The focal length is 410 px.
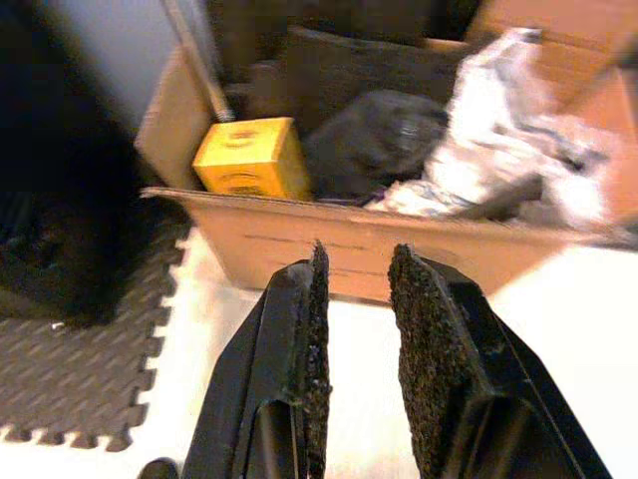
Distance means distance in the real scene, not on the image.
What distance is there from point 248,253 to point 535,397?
503 millimetres

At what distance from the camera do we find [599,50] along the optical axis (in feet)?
1.326

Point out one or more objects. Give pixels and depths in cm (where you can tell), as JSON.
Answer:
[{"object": "yellow carton", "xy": [250, 161], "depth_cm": 42.8}, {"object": "box", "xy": [329, 244]}]

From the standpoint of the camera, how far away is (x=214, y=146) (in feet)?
1.487

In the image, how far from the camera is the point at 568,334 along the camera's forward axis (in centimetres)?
67.7

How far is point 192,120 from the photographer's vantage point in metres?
0.461

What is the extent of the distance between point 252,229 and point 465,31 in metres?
0.312

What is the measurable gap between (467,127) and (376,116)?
3.56 inches

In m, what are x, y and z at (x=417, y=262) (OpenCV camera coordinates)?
(0.022, 0.007, 0.091)

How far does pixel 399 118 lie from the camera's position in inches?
16.14

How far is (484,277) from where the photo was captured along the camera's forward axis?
50.9cm

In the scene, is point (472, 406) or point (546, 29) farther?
point (546, 29)

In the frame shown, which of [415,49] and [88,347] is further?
[88,347]

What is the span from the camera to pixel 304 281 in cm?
8.3

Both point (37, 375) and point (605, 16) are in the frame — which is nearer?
point (605, 16)

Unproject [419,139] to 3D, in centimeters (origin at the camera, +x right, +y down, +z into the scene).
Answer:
(10.7, -10.1, 43.1)

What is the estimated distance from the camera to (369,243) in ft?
1.505

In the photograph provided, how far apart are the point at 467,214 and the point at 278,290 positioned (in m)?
0.354
